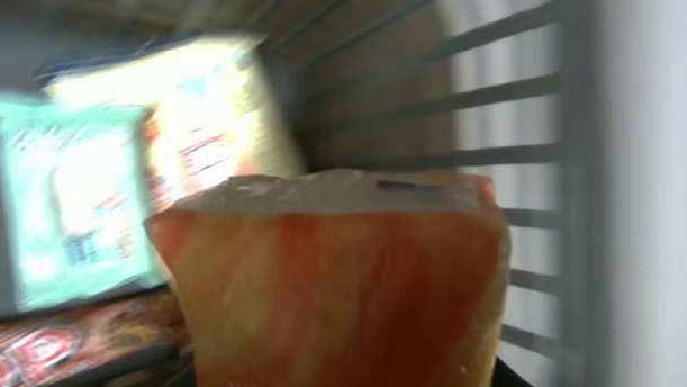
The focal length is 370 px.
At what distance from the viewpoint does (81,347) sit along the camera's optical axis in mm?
219

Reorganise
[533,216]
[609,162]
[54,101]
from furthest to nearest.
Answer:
[54,101]
[533,216]
[609,162]

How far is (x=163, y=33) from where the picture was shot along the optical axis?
0.253m

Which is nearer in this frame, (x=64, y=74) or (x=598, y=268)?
(x=598, y=268)

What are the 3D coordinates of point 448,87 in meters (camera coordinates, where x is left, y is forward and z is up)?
(-0.066, 0.228, 0.067)

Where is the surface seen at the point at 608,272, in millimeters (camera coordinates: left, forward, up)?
(-133, 179, -40)

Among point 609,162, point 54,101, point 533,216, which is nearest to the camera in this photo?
point 609,162

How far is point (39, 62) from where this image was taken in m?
0.219

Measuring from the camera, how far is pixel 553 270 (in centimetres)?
19.3

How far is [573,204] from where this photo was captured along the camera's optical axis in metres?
0.185

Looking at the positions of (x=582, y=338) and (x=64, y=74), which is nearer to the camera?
(x=582, y=338)

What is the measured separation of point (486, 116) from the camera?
21.3 centimetres

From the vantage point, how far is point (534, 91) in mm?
193

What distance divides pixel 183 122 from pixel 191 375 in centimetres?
22.5

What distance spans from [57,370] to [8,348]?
0.092 feet

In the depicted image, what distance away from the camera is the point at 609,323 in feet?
0.595

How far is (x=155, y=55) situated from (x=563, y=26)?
242 mm

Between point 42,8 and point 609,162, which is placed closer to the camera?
point 609,162

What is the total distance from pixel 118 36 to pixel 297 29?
0.396ft

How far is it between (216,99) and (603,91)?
0.233 metres

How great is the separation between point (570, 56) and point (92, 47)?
0.280 metres

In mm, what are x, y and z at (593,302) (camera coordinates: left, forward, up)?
(-127, 183, -55)

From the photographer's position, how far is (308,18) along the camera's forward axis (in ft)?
0.868
